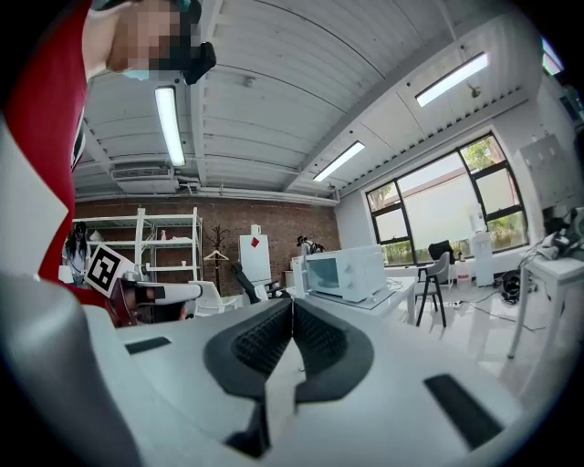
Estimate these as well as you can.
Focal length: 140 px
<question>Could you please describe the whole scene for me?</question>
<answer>This is a wide-angle view of a bright indoor workspace with a brick wall, white shelves, ceiling lights and a large window. A dark gripper is in the foreground, with a white microwave on a table beyond it. A person in red and white clothing stands on the left, near a black-and-white square marker.</answer>
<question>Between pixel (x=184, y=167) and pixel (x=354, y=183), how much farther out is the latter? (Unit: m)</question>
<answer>1.4 m</answer>
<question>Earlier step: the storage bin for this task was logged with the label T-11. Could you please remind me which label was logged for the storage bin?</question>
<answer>The storage bin was logged with the label T-11.</answer>
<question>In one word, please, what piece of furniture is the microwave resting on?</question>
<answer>Table</answer>
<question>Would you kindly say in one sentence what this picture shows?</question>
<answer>The picture shows a gripper's view of a workshop-like room with a person on the left, a microwave on a table and a large window on the right.</answer>
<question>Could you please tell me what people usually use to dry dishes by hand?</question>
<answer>A dish towel</answer>
